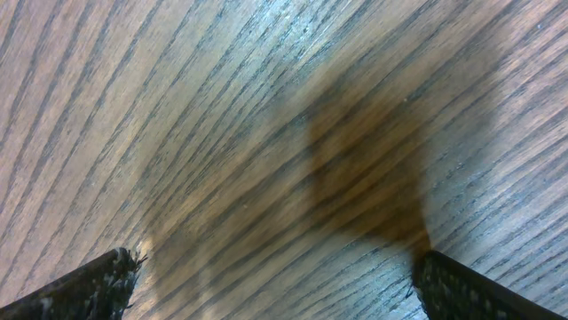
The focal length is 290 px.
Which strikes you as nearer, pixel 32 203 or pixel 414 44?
pixel 414 44

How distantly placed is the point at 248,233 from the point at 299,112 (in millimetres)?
48

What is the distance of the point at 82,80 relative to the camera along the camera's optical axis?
10.1 cm

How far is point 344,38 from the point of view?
8.4cm

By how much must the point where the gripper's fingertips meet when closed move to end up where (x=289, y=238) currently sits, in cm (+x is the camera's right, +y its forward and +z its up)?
(0.3, 0.8, 0.6)

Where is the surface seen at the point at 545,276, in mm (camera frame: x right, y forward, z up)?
(84, 91, -38)

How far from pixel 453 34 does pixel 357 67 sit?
0.089ft

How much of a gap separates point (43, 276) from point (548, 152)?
0.647 ft

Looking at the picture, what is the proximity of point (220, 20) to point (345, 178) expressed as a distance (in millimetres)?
63

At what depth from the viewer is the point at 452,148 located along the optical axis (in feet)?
0.28

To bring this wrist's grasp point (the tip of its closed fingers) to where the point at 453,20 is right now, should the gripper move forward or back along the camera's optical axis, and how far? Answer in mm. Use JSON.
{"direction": "back", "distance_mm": 17}

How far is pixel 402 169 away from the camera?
9.1 centimetres

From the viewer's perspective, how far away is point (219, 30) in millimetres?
89

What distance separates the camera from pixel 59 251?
123 millimetres

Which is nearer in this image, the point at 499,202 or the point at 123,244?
the point at 499,202

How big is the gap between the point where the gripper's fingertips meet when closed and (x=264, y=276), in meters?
0.02

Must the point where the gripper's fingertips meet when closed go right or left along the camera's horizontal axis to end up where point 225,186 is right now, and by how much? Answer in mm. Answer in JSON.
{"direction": "left", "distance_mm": 19}

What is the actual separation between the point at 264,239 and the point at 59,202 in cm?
8.6

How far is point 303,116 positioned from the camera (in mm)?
91

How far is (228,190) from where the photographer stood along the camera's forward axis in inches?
4.03

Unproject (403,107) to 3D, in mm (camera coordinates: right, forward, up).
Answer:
(36, 86, 15)

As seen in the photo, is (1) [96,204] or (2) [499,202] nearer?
(2) [499,202]

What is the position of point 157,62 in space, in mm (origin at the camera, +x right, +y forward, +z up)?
(-41, 95, 32)

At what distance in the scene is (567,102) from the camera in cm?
7.9
